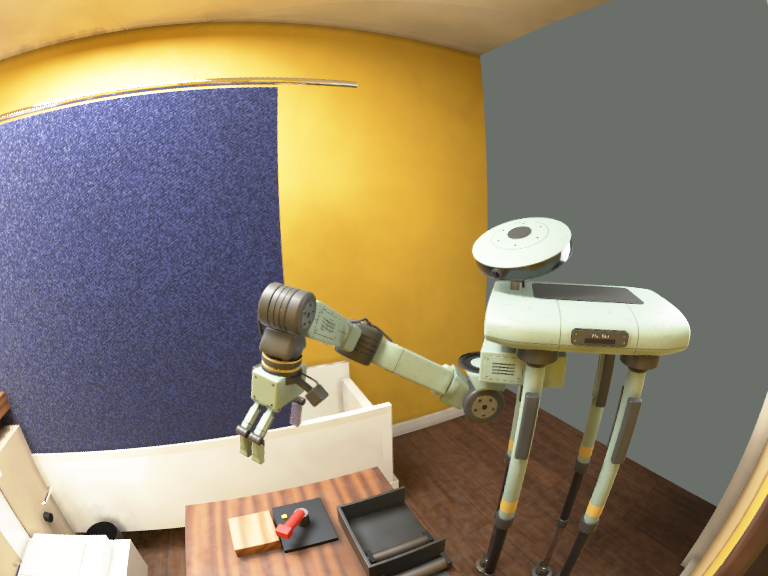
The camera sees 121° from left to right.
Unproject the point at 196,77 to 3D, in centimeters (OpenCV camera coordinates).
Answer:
(-93.1, -104.5, 143.6)

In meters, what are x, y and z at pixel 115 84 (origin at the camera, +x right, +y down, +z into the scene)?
(-1.328, -1.007, 1.262)

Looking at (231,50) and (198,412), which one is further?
(231,50)

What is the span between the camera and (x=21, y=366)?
0.857m

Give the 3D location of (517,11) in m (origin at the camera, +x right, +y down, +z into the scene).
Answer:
(0.687, -1.422, 1.413)

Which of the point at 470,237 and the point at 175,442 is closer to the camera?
the point at 175,442

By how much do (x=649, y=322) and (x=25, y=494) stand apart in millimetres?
2042

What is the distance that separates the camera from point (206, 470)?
4.031ft

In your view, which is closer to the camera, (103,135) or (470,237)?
(103,135)

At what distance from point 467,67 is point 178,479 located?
2.745m

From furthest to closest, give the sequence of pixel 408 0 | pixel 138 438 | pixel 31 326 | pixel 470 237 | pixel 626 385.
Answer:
pixel 470 237, pixel 408 0, pixel 138 438, pixel 31 326, pixel 626 385

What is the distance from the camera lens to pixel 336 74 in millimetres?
1725

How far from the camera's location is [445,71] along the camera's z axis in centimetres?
197.8

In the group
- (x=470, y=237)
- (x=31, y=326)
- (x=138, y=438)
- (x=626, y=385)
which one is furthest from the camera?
(x=470, y=237)

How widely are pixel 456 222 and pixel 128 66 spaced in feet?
6.824

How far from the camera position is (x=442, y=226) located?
2165 millimetres

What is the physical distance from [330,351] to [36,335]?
148.9 centimetres

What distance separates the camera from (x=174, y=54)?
4.448 ft

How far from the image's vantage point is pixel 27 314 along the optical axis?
854mm

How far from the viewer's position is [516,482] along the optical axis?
0.766 metres

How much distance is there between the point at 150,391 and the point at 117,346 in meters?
0.205

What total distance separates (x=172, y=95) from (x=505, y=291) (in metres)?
1.194

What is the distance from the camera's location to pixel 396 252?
2070 mm
